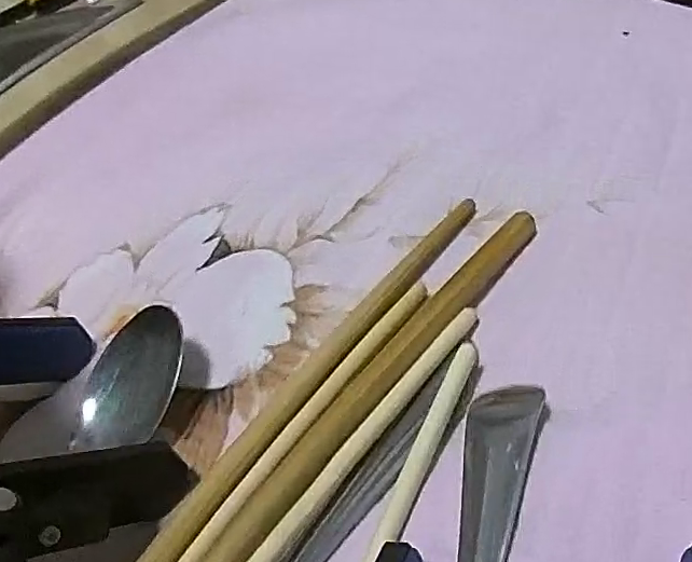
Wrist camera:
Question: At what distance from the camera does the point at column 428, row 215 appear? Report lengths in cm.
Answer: 20.2

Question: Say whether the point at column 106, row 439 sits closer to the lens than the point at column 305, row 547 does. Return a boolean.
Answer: False

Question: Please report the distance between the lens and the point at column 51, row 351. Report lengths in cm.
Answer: 18.0

